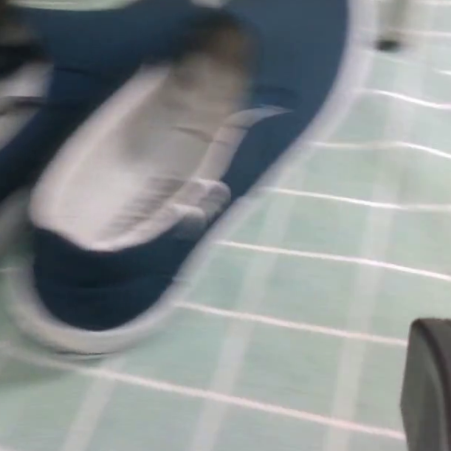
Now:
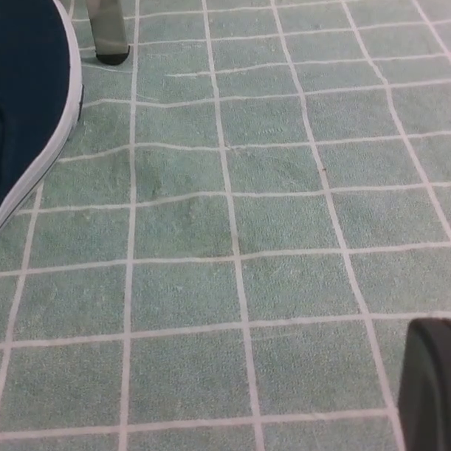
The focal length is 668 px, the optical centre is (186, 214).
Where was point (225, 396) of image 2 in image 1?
hidden
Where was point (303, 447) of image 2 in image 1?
out of view
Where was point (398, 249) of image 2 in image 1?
out of view
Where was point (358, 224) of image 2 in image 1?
out of view
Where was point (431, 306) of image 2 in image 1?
out of view
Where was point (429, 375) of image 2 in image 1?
on the gripper
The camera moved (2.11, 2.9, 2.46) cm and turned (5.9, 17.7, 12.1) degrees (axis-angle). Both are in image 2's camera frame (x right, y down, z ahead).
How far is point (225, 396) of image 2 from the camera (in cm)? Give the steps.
In image 1: hidden, so can't triangulate
Depth ~ 27.2 cm
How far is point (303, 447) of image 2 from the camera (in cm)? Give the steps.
In image 1: out of view, so can't triangulate
Depth ~ 25.3 cm
